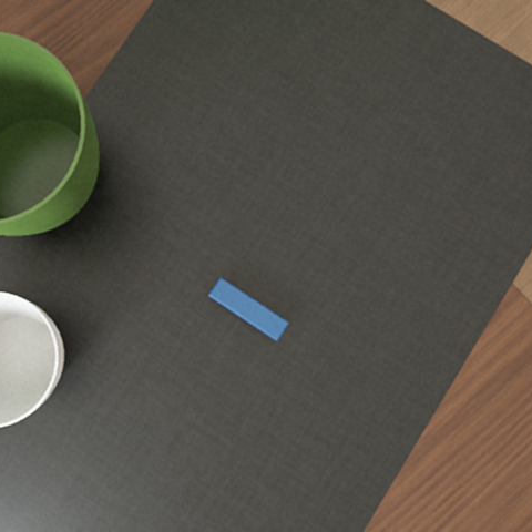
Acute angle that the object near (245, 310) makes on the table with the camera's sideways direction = 33°
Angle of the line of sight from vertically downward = 8°
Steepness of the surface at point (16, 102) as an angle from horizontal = 74°
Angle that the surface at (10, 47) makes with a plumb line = 1°
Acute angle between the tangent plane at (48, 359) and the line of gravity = 90°
